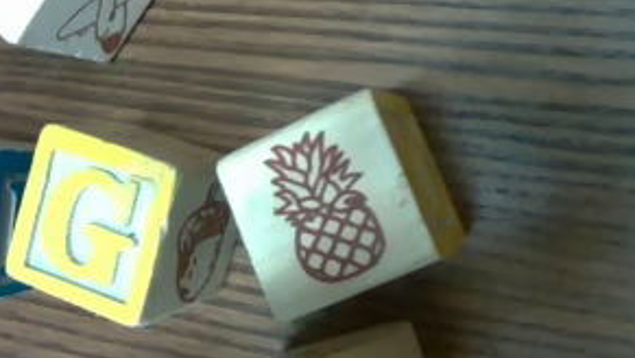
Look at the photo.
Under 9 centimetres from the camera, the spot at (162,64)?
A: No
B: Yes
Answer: A
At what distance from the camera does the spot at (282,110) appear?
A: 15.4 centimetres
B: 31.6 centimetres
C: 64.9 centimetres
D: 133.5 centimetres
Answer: A
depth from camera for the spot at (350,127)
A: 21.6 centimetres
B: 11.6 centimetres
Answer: B
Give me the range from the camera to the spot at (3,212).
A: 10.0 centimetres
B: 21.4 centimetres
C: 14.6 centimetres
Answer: C
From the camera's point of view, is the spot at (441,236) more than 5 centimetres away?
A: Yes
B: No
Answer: A
